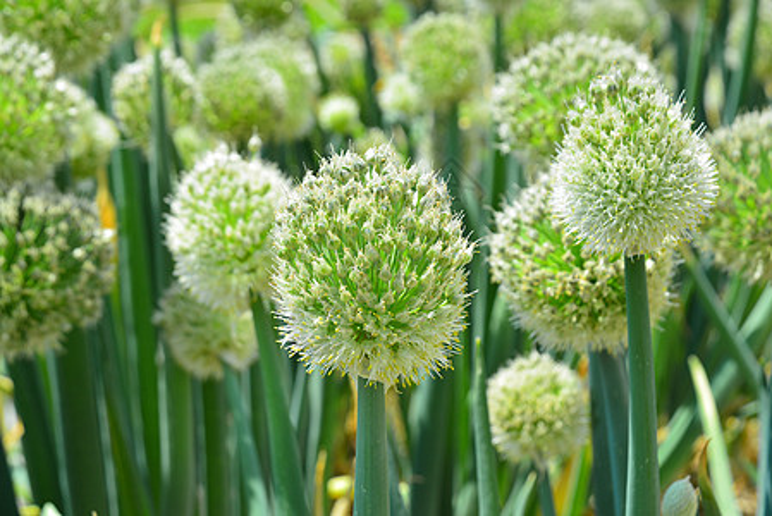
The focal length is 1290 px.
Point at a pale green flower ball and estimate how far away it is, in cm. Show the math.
Location: (372, 269)
Edge pixels: (358, 155), (386, 384)
Span in pixels = √((386 - 358)² + (384 - 155)²) = 231 px
True span ≈ 6.3 cm
Distance from the camera = focal length × true span / span in pixels = 1290 × 6.3 / 231 = 35.2 cm
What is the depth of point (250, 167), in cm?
46.5
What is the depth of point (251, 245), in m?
0.451
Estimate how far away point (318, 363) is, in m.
0.361
